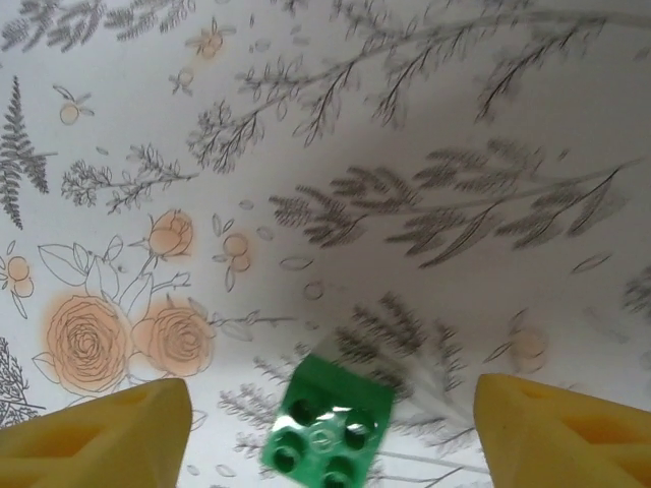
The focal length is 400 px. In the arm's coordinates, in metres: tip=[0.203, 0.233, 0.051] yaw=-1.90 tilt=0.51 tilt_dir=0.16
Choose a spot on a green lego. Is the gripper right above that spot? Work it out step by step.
Green lego: at (327, 425)
Where the gripper would land: (362, 351)
Error right in the picture ≈ -0.007 m
Error up in the picture ≈ -0.016 m
Picture right, in the arm's axes = (cos(yaw), sin(yaw)) = (cos(-1.90), sin(-1.90)) = (-0.323, -0.946)
Picture up, in the arm's axes = (-sin(yaw), cos(yaw)) = (0.946, -0.323)
Move = error right * picture right + error up * picture up = -0.007 * (-0.323, -0.946) + (-0.016) * (0.946, -0.323) = (-0.013, 0.012) m
Goal = tip + move = (0.203, 0.233) + (-0.013, 0.012) = (0.190, 0.245) m
Distance to move = sqrt((-0.013)^2 + 0.012^2) = 0.018 m
Lined up (within 0.02 m)? 0.018 < 0.02, so yes
